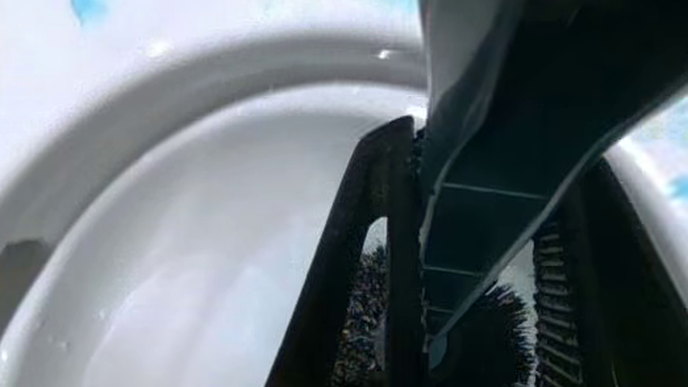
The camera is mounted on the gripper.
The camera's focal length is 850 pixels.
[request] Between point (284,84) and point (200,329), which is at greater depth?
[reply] Point (200,329).
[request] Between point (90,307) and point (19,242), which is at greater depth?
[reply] Point (90,307).
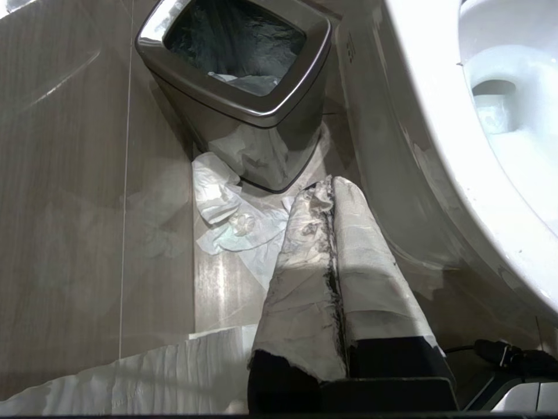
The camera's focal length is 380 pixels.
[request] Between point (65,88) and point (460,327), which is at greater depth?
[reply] Point (460,327).
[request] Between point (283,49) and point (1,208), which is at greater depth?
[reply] Point (283,49).
